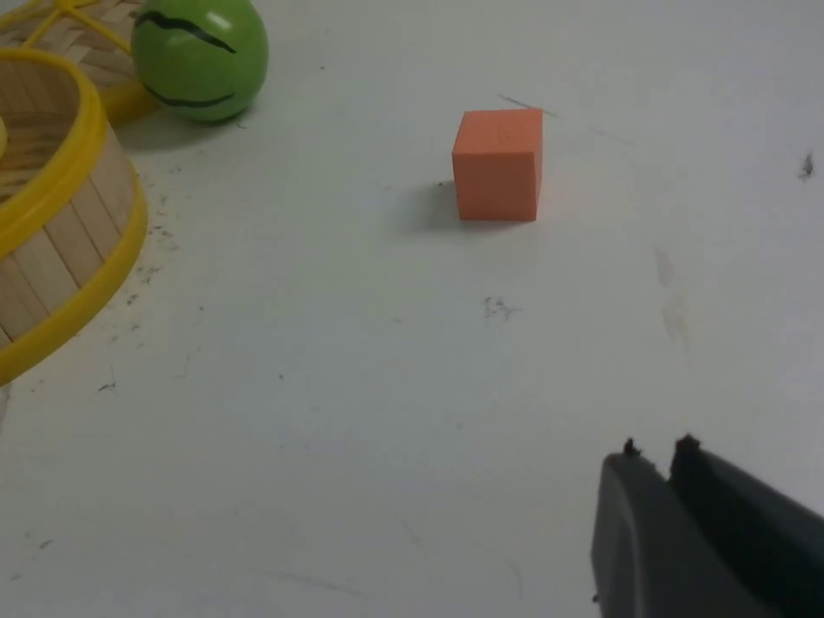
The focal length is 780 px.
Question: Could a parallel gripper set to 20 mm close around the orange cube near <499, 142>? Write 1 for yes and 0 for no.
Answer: 0

